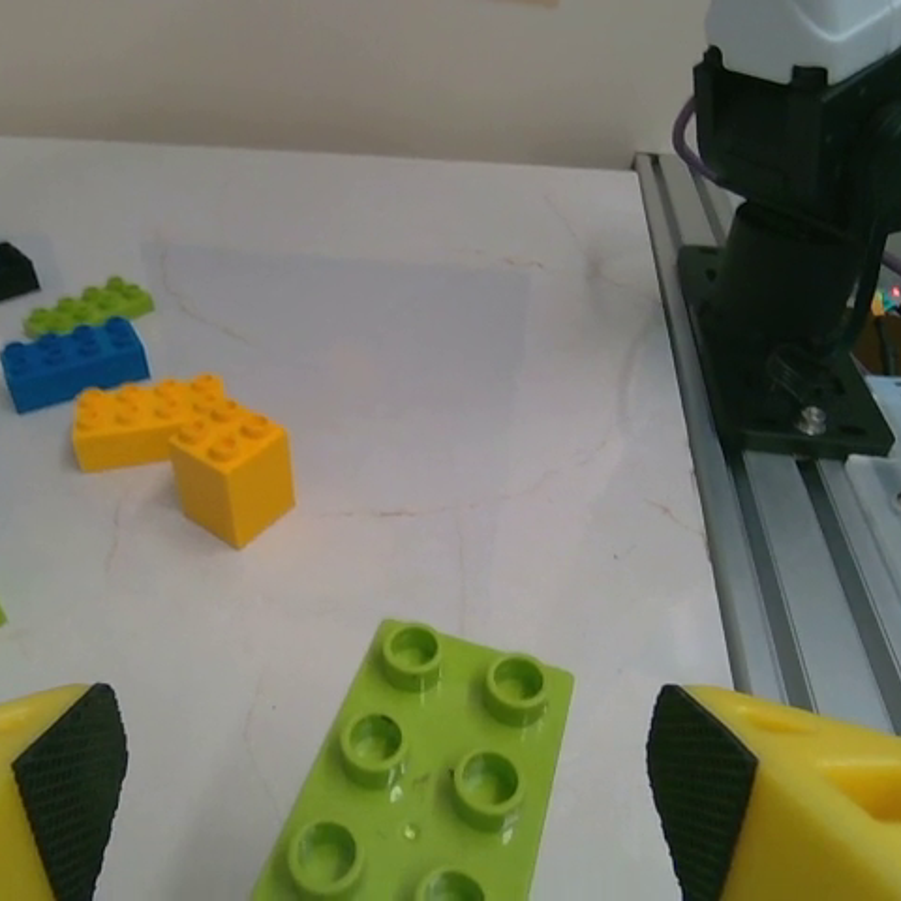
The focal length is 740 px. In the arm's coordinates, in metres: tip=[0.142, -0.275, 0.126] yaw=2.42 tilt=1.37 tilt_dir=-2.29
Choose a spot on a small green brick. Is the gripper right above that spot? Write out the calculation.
Small green brick: at (421, 806)
Going straight down, the gripper lands at: (388, 756)
Offset right in the picture ≈ 0.005 m
Offset up in the picture ≈ -0.005 m
Picture right, in the arm's axes = (cos(yaw), sin(yaw)) = (cos(2.42), sin(2.42)) = (-0.751, 0.661)
Picture up, in the arm's axes = (-sin(yaw), cos(yaw)) = (-0.661, -0.751)
Move = offset right × picture right + offset up × picture up = 0.005 × (-0.751, 0.661) + (-0.005) × (-0.661, -0.751) = (0.000, 0.007) m
Goal = tip + move = (0.142, -0.275) + (0.000, 0.007) = (0.142, -0.268) m
Length of the move = √(0.000² + 0.007²) = 0.007 m
Lined up (within 0.02 m)? 0.007 < 0.02, so yes
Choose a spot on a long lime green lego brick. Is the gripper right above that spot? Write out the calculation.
Long lime green lego brick: at (121, 299)
Going straight down, the gripper lands at: (388, 756)
Offset right in the picture ≈ -0.149 m
Offset up in the picture ≈ 0.326 m
Picture right, in the arm's axes = (cos(yaw), sin(yaw)) = (cos(2.42), sin(2.42)) = (-0.751, 0.661)
Picture up, in the arm's axes = (-sin(yaw), cos(yaw)) = (-0.661, -0.751)
Move = offset right × picture right + offset up × picture up = -0.149 × (-0.751, 0.661) + 0.326 × (-0.661, -0.751) = (-0.104, -0.343) m
Goal = tip + move = (0.142, -0.275) + (-0.104, -0.343) = (0.038, -0.618) m
Length of the move = √((-0.104)² + (-0.343)²) = 0.358 m
Lined up (within 0.02 m)? 0.358 ≥ 0.02, so no
